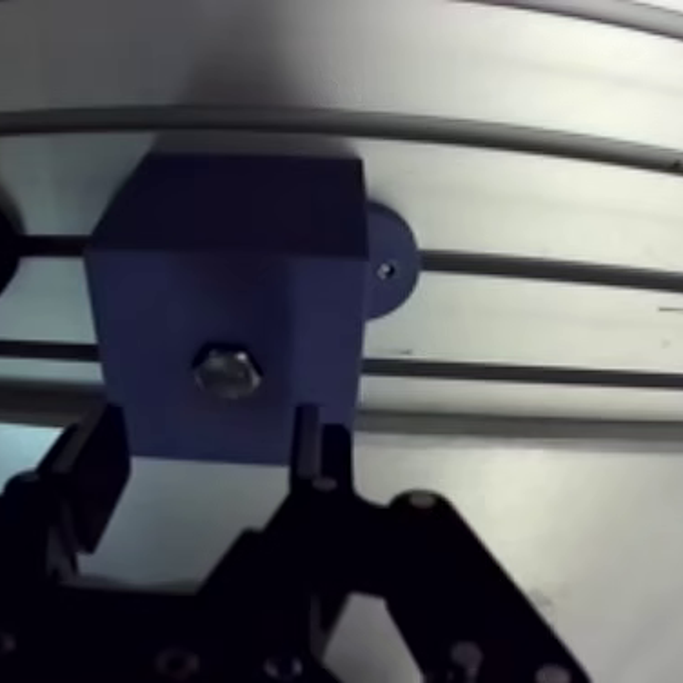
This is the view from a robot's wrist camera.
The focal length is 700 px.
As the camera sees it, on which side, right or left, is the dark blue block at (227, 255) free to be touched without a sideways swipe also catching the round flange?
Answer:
Left.
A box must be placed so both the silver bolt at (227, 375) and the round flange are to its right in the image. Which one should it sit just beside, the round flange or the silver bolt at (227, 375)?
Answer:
The silver bolt.
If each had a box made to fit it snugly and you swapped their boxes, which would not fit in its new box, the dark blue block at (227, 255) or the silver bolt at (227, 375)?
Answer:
The dark blue block.
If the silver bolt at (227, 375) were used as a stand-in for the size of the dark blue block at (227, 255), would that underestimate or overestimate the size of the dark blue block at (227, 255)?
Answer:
Underestimate.
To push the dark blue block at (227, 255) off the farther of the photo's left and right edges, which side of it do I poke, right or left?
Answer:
Left.
